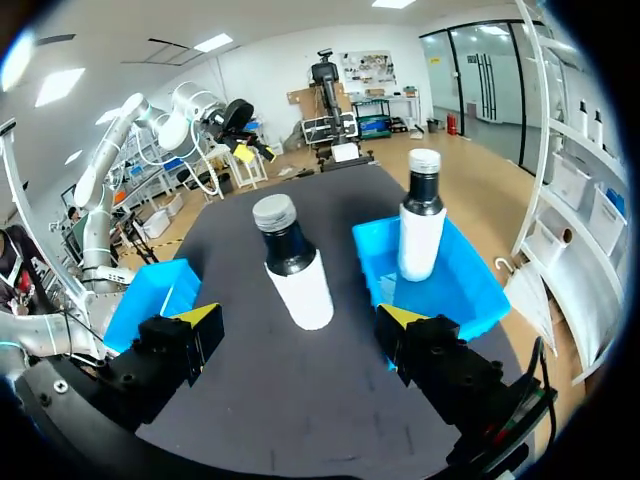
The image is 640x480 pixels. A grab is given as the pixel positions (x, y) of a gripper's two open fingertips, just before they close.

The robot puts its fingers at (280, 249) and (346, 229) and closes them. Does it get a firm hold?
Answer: No

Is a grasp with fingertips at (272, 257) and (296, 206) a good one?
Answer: Yes

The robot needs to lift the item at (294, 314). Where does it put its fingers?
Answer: [[252, 244], [310, 223]]

